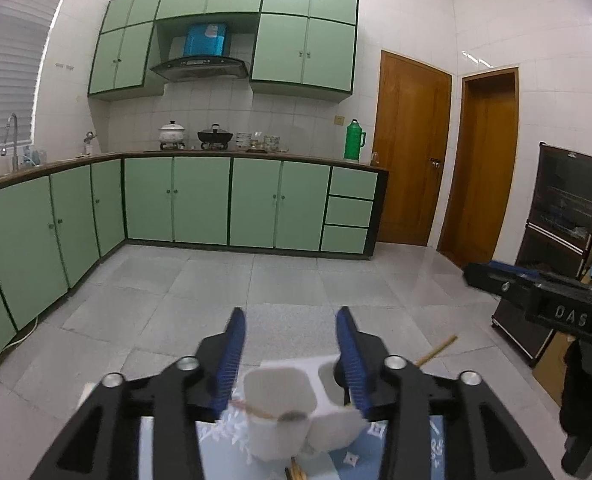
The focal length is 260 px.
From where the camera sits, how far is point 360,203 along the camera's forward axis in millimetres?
2011

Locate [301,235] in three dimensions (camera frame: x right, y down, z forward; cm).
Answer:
(4.6, -3.2, 208.0)

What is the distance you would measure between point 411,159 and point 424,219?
70.0 centimetres

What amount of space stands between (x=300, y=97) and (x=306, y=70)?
1.560 feet

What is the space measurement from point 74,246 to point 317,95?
7.120 ft

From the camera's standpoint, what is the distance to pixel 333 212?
2.03 metres

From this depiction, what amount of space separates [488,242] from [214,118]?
9.265ft

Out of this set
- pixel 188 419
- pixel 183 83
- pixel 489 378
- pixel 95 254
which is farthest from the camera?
pixel 183 83

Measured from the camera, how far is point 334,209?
2.02 meters

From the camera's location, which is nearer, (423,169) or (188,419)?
(188,419)

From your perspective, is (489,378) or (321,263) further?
(321,263)

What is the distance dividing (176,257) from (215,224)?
0.40 metres

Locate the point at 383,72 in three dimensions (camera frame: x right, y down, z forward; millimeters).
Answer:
(875, -1672, 2126)

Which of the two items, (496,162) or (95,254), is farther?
(496,162)

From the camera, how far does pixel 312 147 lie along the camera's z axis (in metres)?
2.36

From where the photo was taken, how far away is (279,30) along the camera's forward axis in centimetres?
156.2

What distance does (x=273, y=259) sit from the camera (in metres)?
2.04

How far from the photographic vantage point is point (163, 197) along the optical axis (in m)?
1.87

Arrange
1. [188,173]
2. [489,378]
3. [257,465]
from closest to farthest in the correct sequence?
[257,465]
[489,378]
[188,173]

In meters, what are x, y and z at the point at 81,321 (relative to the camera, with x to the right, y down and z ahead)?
(-1.135, 0.427, 0.995)

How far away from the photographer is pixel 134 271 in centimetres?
157.9

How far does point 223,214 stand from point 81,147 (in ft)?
5.08

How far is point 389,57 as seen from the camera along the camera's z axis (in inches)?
81.21
